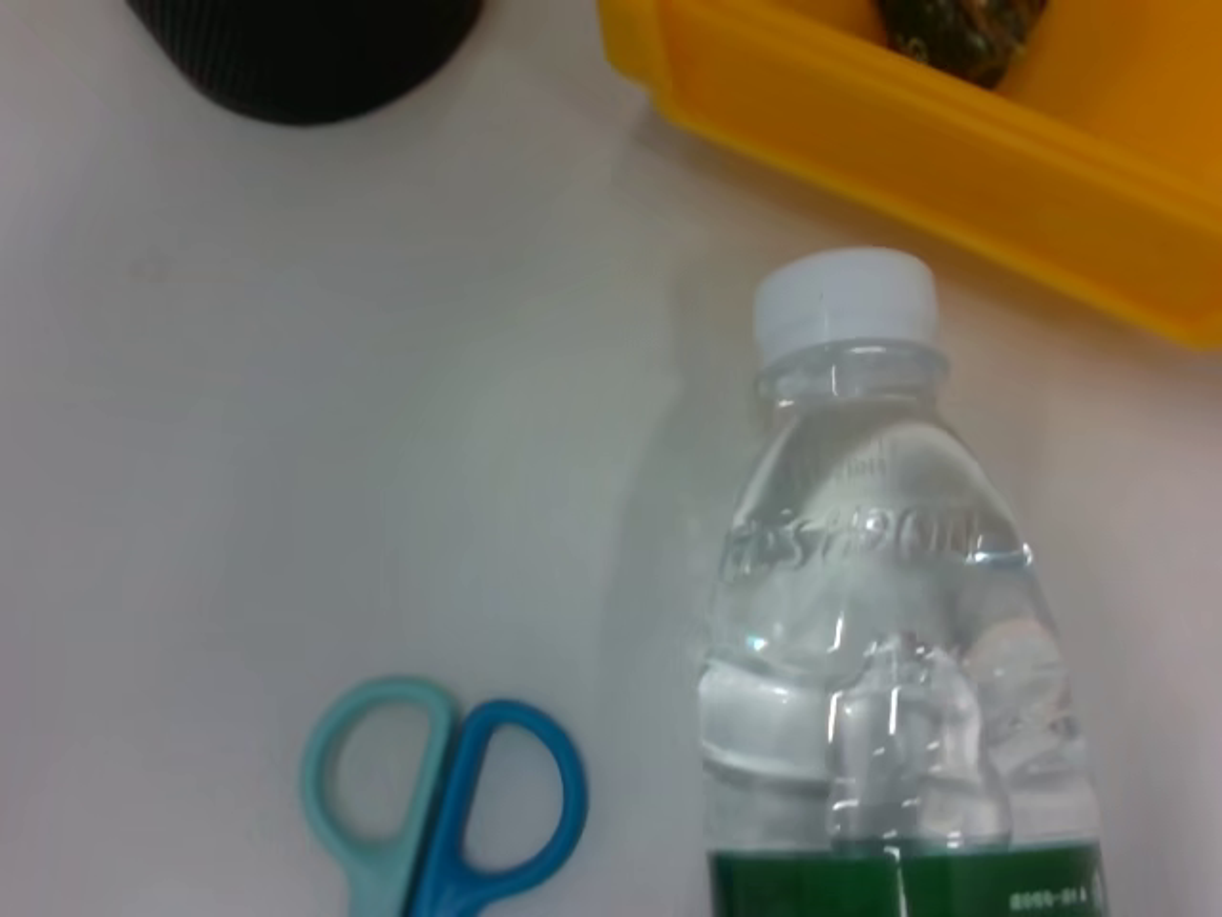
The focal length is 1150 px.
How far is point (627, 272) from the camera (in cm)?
24.4
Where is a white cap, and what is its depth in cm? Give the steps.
Location: (846, 295)
Edges: (837, 252), (849, 339)
Size in pixels = √((849 - 837)² + (339 - 252)²) = 88 px
Actual size ≈ 1.5 cm
Depth = focal length · actual size / size in pixels = 1150 · 1.5 / 88 = 19.6 cm
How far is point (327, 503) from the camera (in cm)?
23.5
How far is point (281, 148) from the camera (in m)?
0.260
